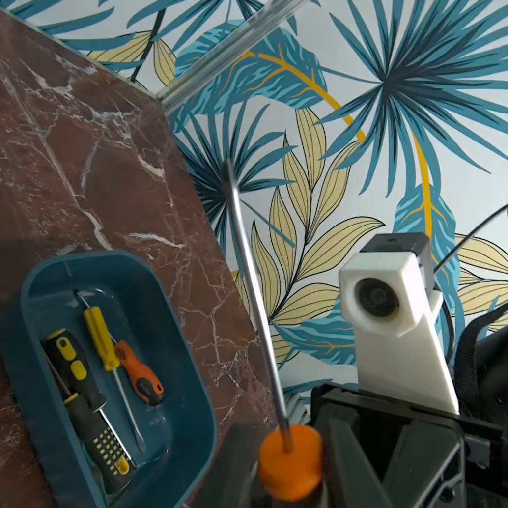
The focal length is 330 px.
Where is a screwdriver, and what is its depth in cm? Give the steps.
Position in the image: (102, 338)
Edge pixels: (89, 304), (145, 444)
Apparent size = sqrt((145 - 89)**2 + (444 - 304)**2) = 151 px
True size ~ 16.0 cm
Distance from the camera = focal length * true size / apparent size = 330 * 16.0 / 151 = 35.0 cm
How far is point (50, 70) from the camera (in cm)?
49.6
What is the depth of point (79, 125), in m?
0.500
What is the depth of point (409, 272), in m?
0.138
